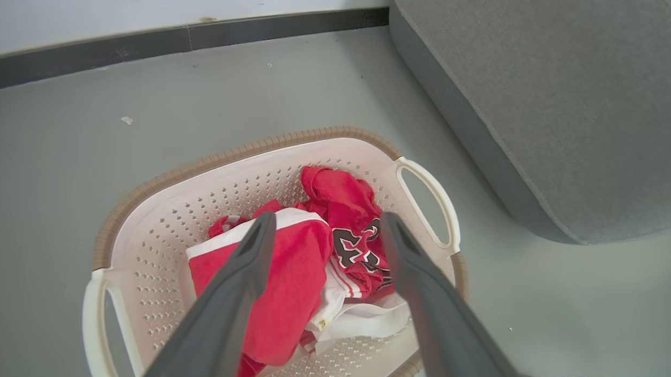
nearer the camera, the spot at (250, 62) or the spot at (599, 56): The spot at (599, 56)
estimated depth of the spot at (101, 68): 383 millimetres
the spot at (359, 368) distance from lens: 246 millimetres
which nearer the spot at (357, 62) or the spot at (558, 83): The spot at (558, 83)
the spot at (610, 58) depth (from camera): 271 millimetres
